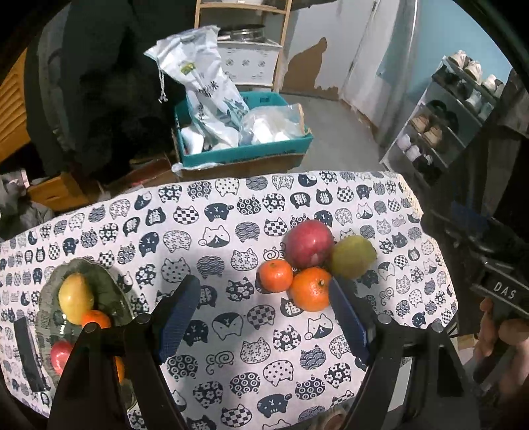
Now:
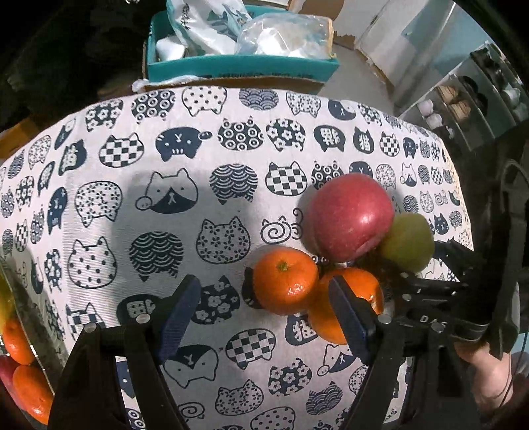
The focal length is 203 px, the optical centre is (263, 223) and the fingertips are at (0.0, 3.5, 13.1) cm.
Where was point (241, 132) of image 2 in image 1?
[249, 204]
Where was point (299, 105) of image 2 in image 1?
[279, 183]
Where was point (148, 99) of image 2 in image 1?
[196, 186]
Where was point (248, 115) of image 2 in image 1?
[251, 194]
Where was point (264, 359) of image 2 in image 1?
[269, 324]
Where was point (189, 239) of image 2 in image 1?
[227, 259]
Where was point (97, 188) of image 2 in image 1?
[176, 234]
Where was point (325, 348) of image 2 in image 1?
[308, 321]
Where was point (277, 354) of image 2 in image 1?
[277, 321]
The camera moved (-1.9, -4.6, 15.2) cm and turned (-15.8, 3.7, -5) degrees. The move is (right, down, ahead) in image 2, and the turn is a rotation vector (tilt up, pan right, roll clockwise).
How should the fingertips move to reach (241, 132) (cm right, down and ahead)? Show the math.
Same point in image 1: (249, 204)
Lens distortion: too large to triangulate
Estimated depth: about 17.0 cm
Right of the camera: about -1.9 cm
Down from the camera: about -8.2 cm
Offset = (right, down, depth) - fingertips = (-1.9, -8.2, 17.0) - (0.0, 3.5, 13.1) = (-1.9, -11.7, 3.9) cm
Between the fingers? no
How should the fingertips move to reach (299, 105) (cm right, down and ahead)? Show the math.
Same point in image 1: (279, 183)
Lens distortion: too large to triangulate
Estimated depth: about 18.5 cm
Right of the camera: about 3.8 cm
Down from the camera: about -12.4 cm
Offset = (right, down, depth) - fingertips = (3.8, -12.4, 18.5) - (0.0, 3.5, 13.1) = (3.8, -15.9, 5.4) cm
Between the fingers? no
